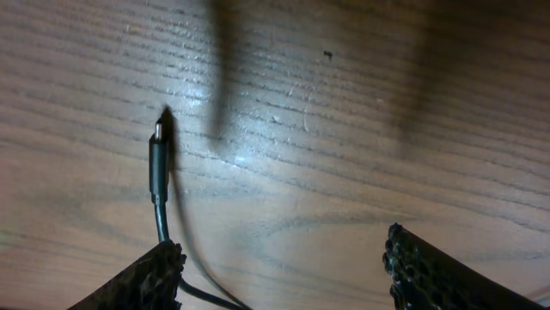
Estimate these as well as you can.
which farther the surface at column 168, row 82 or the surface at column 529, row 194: the surface at column 529, row 194
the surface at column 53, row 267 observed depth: 18.0 cm
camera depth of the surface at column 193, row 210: 13.9 cm
